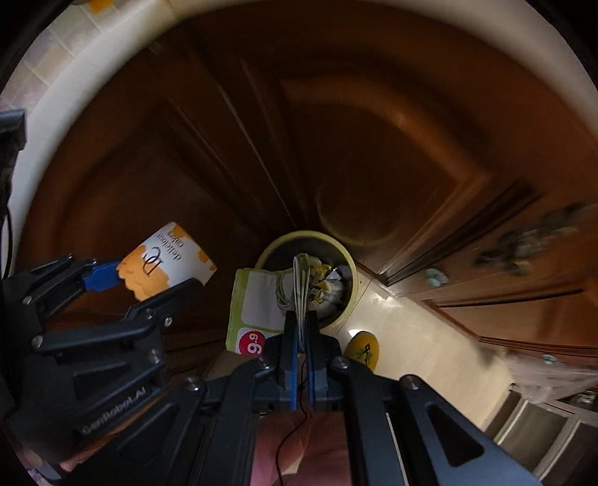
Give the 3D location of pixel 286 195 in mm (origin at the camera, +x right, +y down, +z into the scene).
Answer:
(-26, -120, 444)

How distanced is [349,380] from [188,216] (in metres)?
0.30

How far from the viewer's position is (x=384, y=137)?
0.479ft

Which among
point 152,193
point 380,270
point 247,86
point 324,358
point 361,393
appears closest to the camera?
point 361,393

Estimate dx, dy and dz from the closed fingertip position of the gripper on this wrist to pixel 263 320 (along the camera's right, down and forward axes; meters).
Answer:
(-0.022, 0.001, 0.001)

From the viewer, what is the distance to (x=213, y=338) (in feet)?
1.92

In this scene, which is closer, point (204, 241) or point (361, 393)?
point (361, 393)

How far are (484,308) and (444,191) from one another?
0.990ft

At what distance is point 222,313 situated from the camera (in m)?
0.56

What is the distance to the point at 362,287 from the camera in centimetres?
68.0

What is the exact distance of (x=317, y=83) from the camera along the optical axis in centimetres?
13.1

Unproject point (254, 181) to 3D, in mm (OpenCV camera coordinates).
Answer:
(-78, -129, 377)

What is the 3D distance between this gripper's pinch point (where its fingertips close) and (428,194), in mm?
148

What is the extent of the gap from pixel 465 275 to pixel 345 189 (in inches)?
7.27

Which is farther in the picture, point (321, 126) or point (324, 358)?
point (321, 126)

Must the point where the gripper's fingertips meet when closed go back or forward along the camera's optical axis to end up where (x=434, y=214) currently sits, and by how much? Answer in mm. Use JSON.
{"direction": "forward", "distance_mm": 58}

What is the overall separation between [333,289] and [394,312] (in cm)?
20.9

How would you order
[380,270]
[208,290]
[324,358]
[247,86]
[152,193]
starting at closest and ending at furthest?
[324,358] → [247,86] → [152,193] → [208,290] → [380,270]

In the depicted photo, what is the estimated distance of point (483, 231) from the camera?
14.8cm

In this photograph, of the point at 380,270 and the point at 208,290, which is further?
the point at 380,270

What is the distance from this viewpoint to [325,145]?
0.21m

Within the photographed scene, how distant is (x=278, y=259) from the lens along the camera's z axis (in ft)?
1.92

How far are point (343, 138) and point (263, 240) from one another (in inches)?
15.64

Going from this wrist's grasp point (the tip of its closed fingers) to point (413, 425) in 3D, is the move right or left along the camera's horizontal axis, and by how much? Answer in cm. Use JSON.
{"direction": "right", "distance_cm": 3.3}

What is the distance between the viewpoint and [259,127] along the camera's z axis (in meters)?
0.25

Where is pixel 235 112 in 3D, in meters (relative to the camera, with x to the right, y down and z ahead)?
(-0.079, -0.176, 0.233)

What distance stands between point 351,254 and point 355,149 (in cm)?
38.4
